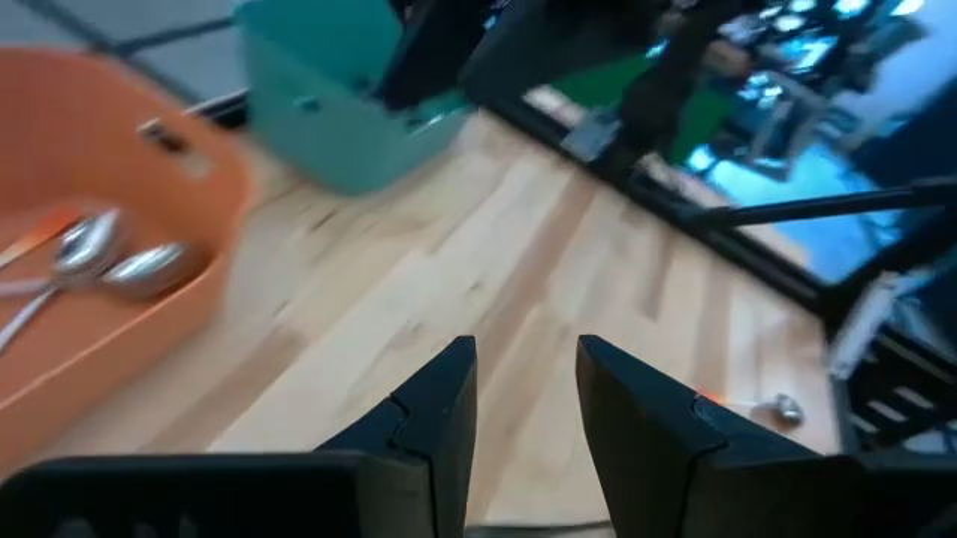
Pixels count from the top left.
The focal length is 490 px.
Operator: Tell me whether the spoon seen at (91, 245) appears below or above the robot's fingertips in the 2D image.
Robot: above
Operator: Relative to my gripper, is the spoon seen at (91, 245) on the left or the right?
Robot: left
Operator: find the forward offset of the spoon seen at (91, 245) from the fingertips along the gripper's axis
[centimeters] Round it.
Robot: 22
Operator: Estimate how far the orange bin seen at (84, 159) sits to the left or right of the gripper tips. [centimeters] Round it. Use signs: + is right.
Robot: -30
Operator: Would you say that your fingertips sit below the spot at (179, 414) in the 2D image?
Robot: no
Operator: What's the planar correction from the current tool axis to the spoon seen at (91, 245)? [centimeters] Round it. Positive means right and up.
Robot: -28, -4
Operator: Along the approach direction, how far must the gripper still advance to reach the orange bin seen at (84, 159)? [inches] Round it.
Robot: 10
